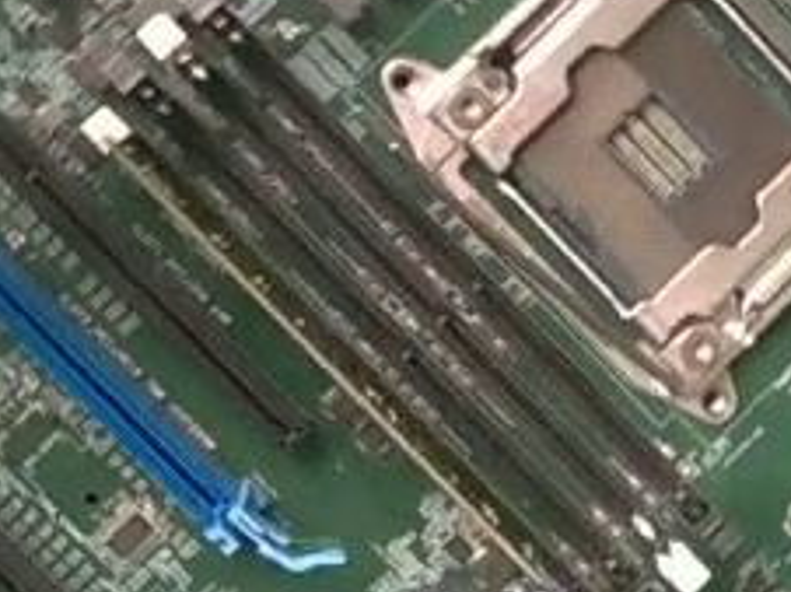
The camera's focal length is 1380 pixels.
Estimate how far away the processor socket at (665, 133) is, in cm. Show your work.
Actual span ≈ 7.6 cm
Endpoints: (529, 268), (786, 15)
Span in pixels = √((786 - 529)² + (268 - 15)²) = 361 px
Distance = focal length · actual span / span in pixels = 1380 · 7.6 / 361 = 29.1 cm
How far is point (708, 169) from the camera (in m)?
0.290
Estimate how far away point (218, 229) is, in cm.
27.8
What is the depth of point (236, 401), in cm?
28.2
